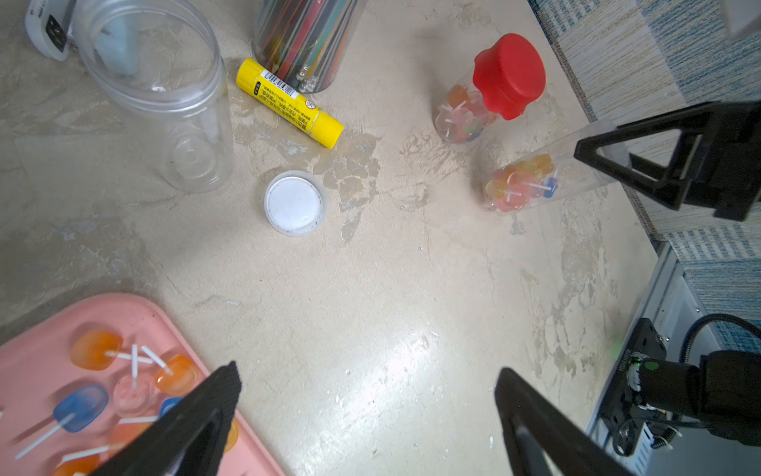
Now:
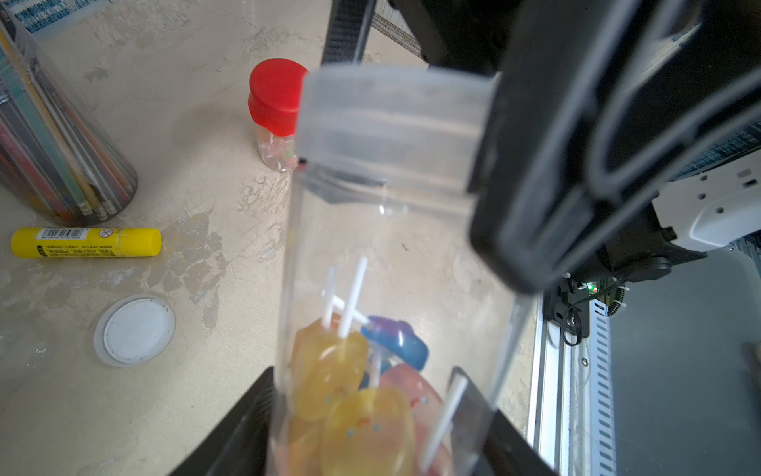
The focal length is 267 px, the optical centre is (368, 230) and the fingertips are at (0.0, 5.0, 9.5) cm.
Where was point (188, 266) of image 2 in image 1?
[347, 175]
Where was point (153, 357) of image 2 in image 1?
[296, 237]
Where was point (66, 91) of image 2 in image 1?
out of view
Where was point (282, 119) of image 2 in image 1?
[506, 96]
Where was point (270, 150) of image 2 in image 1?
[453, 116]
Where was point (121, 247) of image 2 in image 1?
[315, 125]
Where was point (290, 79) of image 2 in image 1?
[529, 62]
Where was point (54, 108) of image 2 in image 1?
out of view
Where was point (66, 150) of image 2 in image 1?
[339, 18]
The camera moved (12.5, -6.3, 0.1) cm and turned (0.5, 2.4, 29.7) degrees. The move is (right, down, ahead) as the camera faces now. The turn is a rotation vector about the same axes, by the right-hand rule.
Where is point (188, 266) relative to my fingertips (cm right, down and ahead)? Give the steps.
Match in image 1: (347, 175)
Lens distortion: small
Corrected for the turn = (347, 175) rotated by (-0.5, -2.4, -29.7) degrees = (312, 198)
Shift in x = 312 - 188 = 124 px
Pixels from centre = 312 - 368 = -56 px
Depth = (focal length · move right - pixels from centre · move ahead) / shift = (267 · 12.5 - (-56) · 0.1) / 124 = (3337.5 - (-5.6)) / 124 = 3343.1 / 124 = 27.0 cm
Right of the camera ≈ -18.1 cm
Down from the camera ≈ 3.4 cm
Offset = (right, down, depth) - fingertips = (-18.1, 3.4, 27.0) - (0.0, 5.0, 9.5) = (-18.1, -1.6, 17.5) cm
Between the fingers? no
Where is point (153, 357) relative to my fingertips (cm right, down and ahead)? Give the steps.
Match in image 1: (296, 237)
Lens distortion: small
Corrected for the turn = (296, 237) rotated by (-0.5, -2.4, -29.7) degrees = (298, 277)
Shift in x = 298 - 153 = 145 px
Pixels from centre = 298 - 368 = -70 px
Depth = (focal length · move right - pixels from centre · move ahead) / shift = (267 · 12.5 - (-70) · 0.1) / 145 = (3337.5 - (-7)) / 145 = 3344.5 / 145 = 23.1 cm
Right of the camera ≈ -18.5 cm
Down from the camera ≈ 10.3 cm
Offset = (right, down, depth) - fingertips = (-18.5, 10.3, 23.1) - (0.0, 5.0, 9.5) = (-18.5, 5.3, 13.6) cm
Between the fingers? no
